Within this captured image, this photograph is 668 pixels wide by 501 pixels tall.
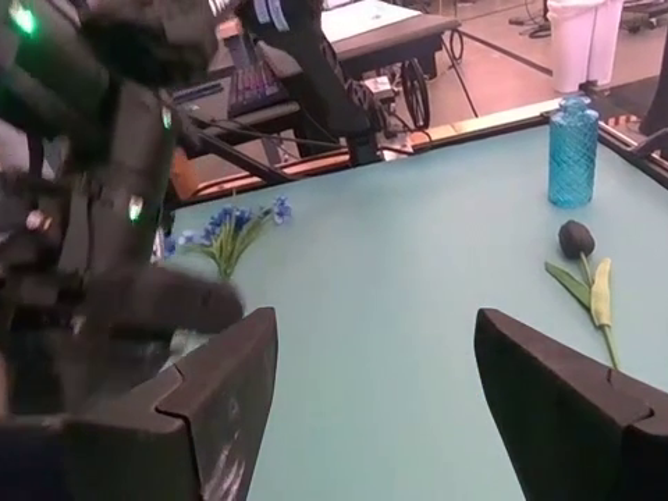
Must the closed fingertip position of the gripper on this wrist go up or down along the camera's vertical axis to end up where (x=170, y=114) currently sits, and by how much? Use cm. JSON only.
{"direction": "up", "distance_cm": 9.0}

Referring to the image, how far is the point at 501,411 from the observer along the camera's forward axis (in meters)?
0.092

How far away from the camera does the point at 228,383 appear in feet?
0.233

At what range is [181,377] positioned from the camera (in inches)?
2.74

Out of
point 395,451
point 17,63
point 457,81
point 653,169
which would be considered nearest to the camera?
point 17,63

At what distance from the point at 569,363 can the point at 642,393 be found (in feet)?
0.038

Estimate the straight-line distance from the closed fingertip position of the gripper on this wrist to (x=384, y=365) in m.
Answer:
0.359

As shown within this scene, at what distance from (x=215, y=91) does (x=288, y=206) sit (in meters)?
0.772

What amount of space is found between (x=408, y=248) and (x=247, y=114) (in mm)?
646

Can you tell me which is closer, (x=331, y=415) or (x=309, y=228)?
(x=331, y=415)

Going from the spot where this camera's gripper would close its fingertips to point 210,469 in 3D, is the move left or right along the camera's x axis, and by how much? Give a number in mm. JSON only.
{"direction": "left", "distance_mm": 29}

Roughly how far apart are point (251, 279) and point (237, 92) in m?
0.702

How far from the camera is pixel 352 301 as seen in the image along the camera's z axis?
21.29 inches

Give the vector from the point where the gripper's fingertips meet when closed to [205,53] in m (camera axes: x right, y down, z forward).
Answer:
(-0.079, -0.123, 0.130)

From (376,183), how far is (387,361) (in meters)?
0.379

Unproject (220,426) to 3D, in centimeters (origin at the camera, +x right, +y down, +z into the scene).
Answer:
(-1.7, 2.7, 6.8)

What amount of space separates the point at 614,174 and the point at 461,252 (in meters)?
0.260

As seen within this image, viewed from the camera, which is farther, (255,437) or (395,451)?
(395,451)

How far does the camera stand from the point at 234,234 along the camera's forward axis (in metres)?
0.709

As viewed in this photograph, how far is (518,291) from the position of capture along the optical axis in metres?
0.491

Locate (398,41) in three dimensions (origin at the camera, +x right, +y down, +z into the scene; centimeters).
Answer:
(15.3, -49.5, 106.3)

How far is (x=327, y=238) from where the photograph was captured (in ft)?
2.167

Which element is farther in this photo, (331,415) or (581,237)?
(581,237)

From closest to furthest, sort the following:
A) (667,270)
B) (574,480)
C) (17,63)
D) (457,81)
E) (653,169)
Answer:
(574,480) → (17,63) → (667,270) → (653,169) → (457,81)

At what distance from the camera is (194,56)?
0.767 feet

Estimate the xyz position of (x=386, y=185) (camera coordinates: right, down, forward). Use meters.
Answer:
(0.086, -0.107, 0.745)

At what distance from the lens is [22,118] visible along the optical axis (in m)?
0.178
